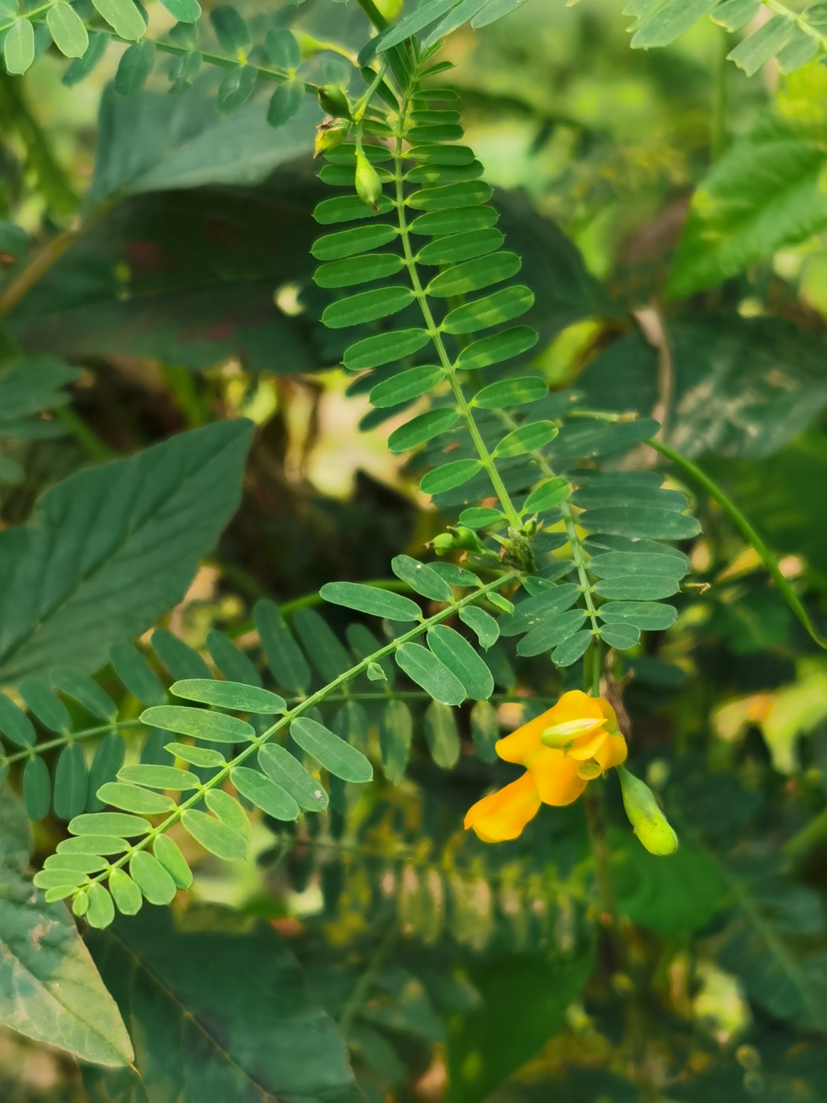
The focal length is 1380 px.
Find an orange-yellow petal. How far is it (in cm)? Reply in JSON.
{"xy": [505, 811], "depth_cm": 19.6}
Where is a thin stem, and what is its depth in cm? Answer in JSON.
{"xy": [437, 333], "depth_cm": 22.0}
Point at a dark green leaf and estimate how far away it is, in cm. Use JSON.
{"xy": [231, 696], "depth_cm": 19.7}
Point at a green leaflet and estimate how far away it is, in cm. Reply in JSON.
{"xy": [641, 522], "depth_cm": 21.8}
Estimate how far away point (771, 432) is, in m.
0.289
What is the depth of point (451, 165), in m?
0.219
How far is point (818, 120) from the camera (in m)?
0.285
